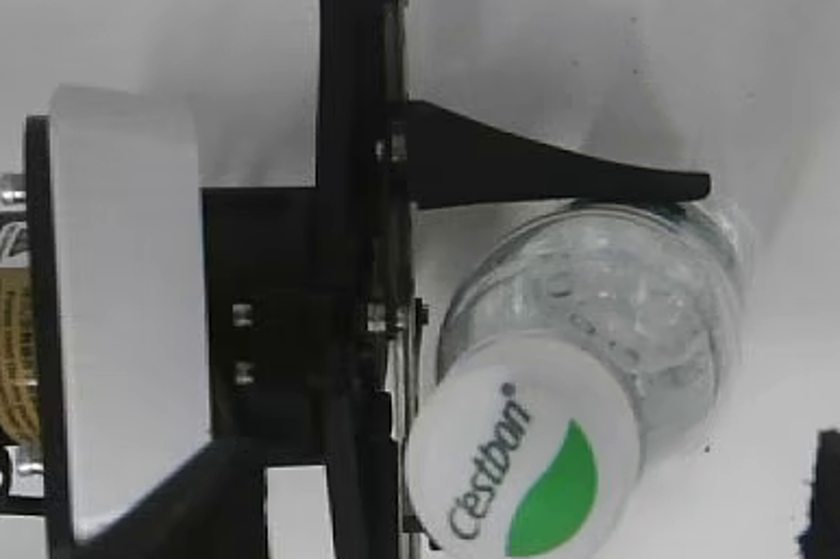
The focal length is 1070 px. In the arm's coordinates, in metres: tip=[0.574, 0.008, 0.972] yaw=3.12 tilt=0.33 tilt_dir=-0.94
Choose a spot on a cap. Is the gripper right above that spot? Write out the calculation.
Cap: pixel (508, 464)
Spot straight below the gripper: (572, 454)
Gap right in the picture ≈ -0.009 m
Gap up in the picture ≈ -0.001 m
Picture right, in the arm's axes = (cos(yaw), sin(yaw)) = (cos(3.12), sin(3.12)) = (-1.000, 0.022)
Picture up, in the arm's axes = (-sin(yaw), cos(yaw)) = (-0.022, -1.000)
Move = gap right × picture right + gap up × picture up = -0.009 × (-1.000, 0.022) + (-0.001) × (-0.022, -1.000) = (0.009, 0.001) m
Target = tip + move = (0.574, 0.008) + (0.009, 0.001) = (0.583, 0.009) m
Distance to move = √(0.009² + 0.001²) = 0.009 m
Lined up (within 0.02 m)? 0.009 < 0.02, so yes
